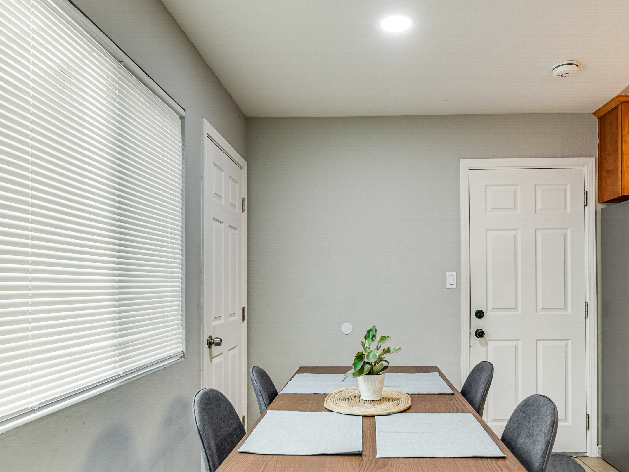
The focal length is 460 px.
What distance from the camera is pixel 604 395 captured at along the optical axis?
306cm

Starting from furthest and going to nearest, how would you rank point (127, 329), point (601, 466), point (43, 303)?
point (601, 466) → point (127, 329) → point (43, 303)

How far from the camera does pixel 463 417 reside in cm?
161

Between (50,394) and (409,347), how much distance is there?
2.47 meters

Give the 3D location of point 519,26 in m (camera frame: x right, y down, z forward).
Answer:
(0.99, -0.99, 2.26)

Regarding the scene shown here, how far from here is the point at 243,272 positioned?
3365 mm

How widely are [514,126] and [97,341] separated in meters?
3.07

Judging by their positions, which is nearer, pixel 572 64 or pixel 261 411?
pixel 261 411

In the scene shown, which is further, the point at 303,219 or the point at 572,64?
the point at 303,219

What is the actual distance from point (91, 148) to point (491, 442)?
1.61m

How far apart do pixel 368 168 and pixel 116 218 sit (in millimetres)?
2094

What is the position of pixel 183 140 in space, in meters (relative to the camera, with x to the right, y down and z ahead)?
(-0.63, -0.45, 2.40)

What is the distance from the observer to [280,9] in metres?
2.21

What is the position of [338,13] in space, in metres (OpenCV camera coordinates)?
(0.12, -0.99, 2.22)

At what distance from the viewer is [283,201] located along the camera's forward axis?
11.6 feet

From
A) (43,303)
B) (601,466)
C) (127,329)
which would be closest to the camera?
(43,303)

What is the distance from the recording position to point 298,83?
118 inches

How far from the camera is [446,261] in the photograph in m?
3.35

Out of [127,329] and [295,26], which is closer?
[127,329]

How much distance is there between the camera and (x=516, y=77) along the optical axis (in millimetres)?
2812

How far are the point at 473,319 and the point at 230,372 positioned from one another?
1.75 metres

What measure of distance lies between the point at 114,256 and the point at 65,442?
2.12ft

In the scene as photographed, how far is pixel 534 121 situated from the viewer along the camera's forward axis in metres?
3.39
